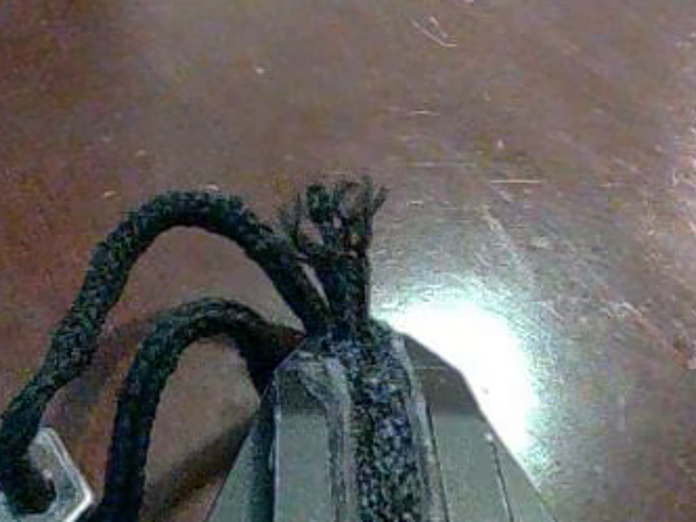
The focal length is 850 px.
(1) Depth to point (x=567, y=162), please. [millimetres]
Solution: 162 millimetres.
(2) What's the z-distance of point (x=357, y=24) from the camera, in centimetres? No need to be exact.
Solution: 19 centimetres.
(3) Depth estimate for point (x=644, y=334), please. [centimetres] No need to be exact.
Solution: 13 centimetres.
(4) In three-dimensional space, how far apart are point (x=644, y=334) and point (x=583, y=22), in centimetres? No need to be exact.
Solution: 9 centimetres.
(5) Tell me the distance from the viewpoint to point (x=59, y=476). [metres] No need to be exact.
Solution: 0.10 metres.
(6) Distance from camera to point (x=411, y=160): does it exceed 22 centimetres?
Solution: No.
